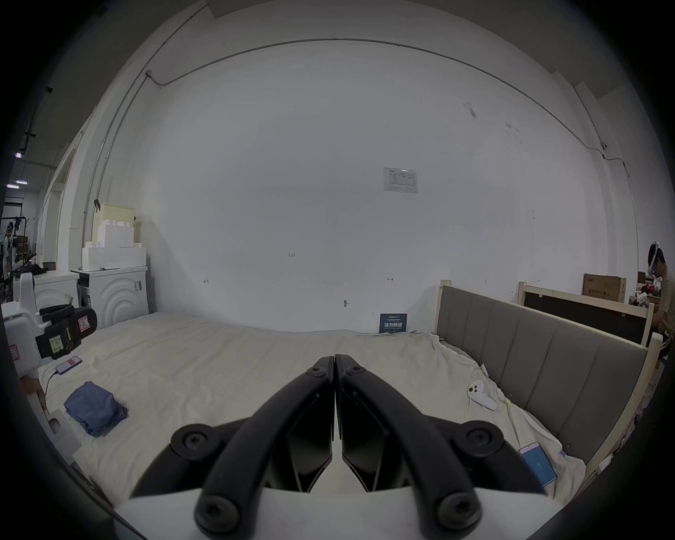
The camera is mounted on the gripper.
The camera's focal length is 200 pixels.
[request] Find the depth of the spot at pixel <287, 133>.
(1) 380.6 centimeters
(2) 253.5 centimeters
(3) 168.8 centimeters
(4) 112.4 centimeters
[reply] 4
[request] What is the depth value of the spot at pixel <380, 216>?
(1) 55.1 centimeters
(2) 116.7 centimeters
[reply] 2
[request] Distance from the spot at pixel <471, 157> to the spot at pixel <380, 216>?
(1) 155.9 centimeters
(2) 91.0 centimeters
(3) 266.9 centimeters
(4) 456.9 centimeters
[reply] 2
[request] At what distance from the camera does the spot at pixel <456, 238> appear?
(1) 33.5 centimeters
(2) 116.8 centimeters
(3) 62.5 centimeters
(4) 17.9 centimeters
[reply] 2
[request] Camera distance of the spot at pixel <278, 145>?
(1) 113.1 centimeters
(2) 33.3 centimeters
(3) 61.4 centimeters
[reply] 1
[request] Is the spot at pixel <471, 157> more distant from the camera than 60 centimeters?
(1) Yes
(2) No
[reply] 1
